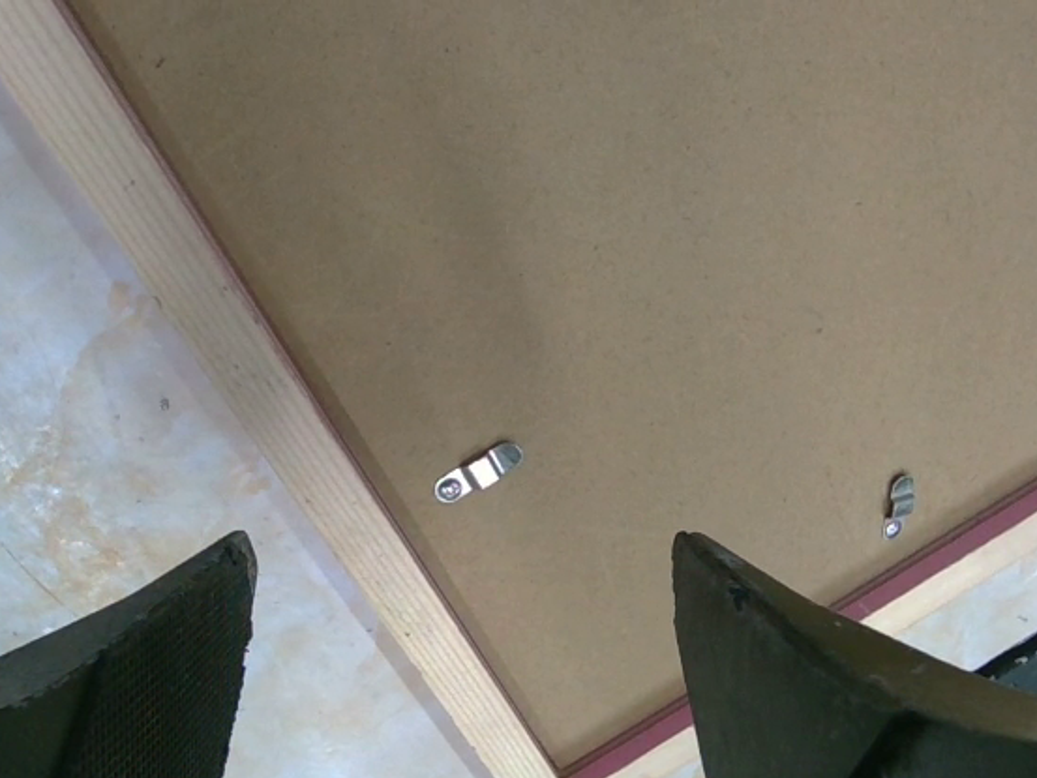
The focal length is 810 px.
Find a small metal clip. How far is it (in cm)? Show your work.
Pixel: (499, 460)
Edges: (437, 499), (521, 448)
Span in the image = sqrt((521 - 437)^2 + (499 - 448)^2) = 98 px
Physical span ≈ 2.5 cm
Depth = focal length * physical span / span in the image = 810 * 2.5 / 98 = 20.7 cm
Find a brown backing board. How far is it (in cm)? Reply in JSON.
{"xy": [764, 252], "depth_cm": 20.8}
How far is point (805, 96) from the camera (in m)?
0.20
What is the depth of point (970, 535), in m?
0.27
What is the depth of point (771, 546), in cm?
24.7
